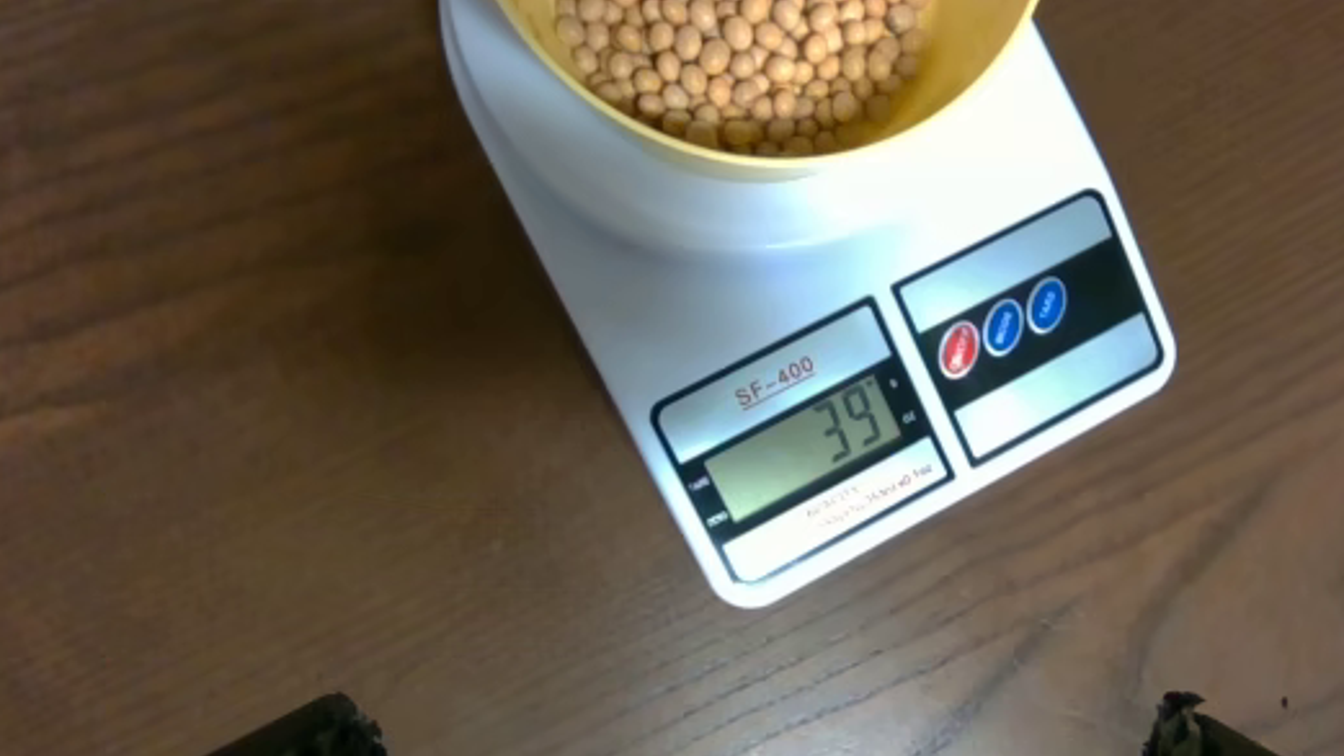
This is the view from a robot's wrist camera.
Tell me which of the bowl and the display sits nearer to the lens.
The bowl is nearer the lens.
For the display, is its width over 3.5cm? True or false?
False
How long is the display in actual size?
around 5.2cm
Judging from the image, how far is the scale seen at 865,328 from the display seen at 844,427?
That's roughly 2.7cm.
